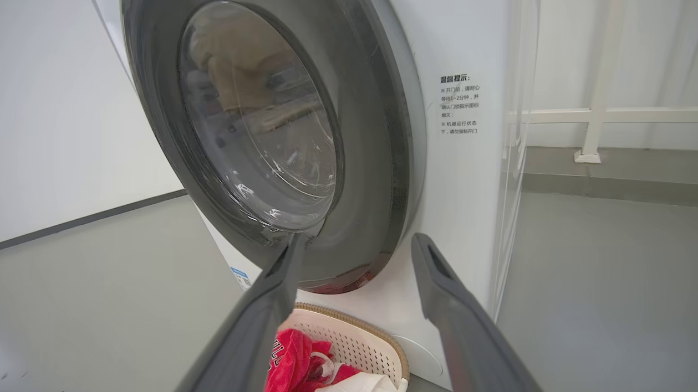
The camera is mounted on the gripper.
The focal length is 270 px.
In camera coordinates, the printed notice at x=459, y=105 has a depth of two hundred twenty-eight millimetres.
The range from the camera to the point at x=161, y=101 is four hundred thirty-two millimetres.
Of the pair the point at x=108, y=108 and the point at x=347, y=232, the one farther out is the point at x=108, y=108.
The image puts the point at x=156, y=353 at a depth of six hundred seventy-five millimetres.
